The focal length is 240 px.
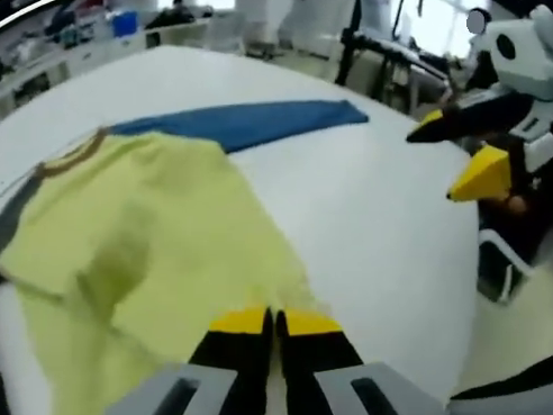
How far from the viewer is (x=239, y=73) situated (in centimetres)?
50.3

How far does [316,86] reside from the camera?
0.498 metres

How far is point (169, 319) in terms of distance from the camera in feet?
0.456

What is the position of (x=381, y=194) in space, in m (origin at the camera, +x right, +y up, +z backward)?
(0.122, 0.016, -0.259)

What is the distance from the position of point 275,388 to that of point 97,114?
496 millimetres

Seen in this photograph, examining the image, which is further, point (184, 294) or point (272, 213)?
point (272, 213)

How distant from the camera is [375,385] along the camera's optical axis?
4.9cm

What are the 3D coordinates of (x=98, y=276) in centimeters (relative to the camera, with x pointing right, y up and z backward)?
(-13.2, -5.1, -13.6)

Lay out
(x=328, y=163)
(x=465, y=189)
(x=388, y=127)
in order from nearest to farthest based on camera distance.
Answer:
(x=465, y=189), (x=328, y=163), (x=388, y=127)

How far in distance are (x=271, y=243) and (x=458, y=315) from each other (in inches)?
7.63

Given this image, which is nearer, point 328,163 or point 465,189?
point 465,189

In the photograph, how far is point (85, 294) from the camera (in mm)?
125

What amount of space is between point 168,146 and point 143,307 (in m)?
0.187

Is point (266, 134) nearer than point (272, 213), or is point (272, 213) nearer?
point (272, 213)

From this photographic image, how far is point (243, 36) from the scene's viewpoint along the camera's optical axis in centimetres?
202.6

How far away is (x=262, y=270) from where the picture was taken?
0.177 metres

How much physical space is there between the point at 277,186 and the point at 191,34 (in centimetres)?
296.1

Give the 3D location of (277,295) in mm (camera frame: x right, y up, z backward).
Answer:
(1, -62, -162)

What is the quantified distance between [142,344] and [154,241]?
0.086 metres

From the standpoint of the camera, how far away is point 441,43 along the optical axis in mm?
2520

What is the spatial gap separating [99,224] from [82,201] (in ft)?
0.164

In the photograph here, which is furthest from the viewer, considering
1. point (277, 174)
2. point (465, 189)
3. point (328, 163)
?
point (328, 163)

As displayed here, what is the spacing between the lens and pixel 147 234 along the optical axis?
0.181 meters
